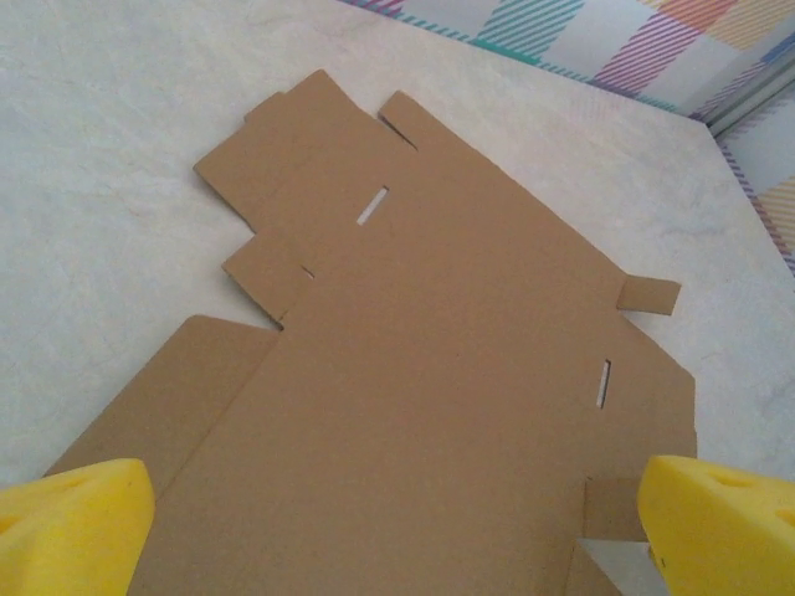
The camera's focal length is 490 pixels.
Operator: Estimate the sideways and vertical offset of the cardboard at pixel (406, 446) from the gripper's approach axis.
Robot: 0.3in to the right, then 3.9in down
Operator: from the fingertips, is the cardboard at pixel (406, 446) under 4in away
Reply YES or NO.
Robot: NO
